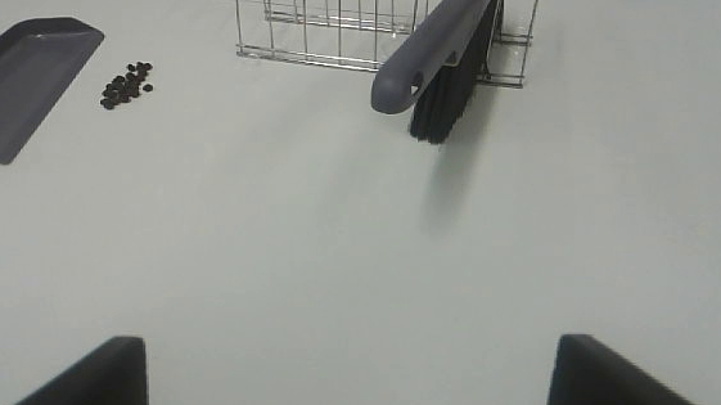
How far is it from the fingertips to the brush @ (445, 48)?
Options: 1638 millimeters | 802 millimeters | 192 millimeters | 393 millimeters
393 millimeters
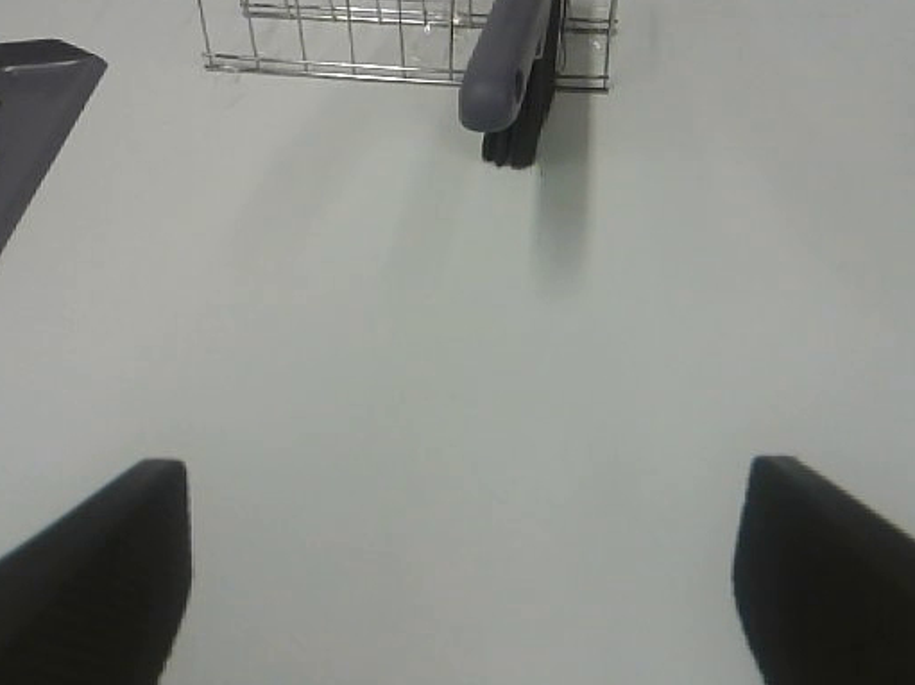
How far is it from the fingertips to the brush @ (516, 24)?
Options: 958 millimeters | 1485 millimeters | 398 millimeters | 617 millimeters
398 millimeters
